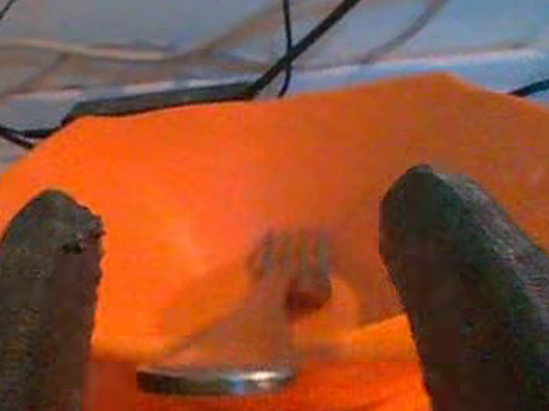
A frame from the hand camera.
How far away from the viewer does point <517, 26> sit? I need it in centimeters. 48.0 centimeters from the camera.
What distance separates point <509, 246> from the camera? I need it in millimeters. Estimated at 81 millimeters.
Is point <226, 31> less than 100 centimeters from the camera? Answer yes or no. yes
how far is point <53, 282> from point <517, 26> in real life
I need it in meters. Roughly 0.464 meters in a straight line.
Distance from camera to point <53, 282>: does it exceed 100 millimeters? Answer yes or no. no
